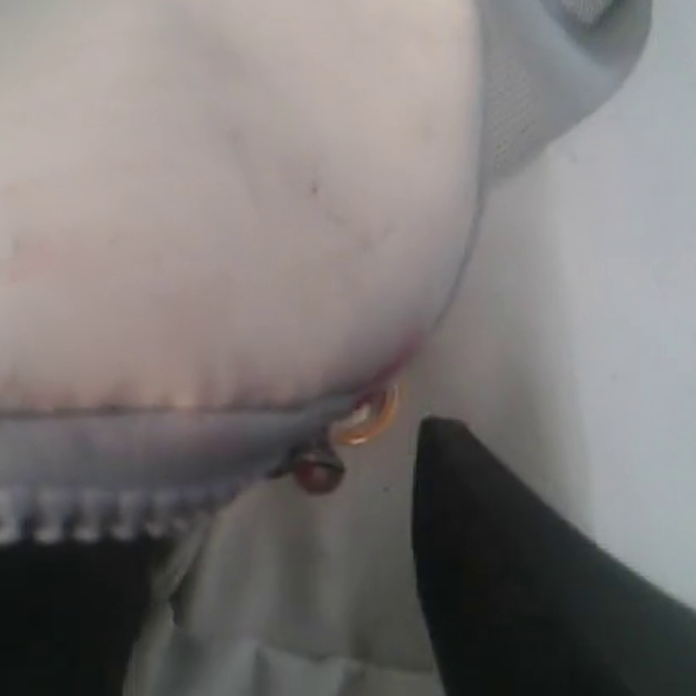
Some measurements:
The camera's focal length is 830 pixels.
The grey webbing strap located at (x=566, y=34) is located 6.2 inches from the end effector's fingertips.
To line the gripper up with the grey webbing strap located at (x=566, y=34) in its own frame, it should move 3.0 inches right and 1.9 inches up.
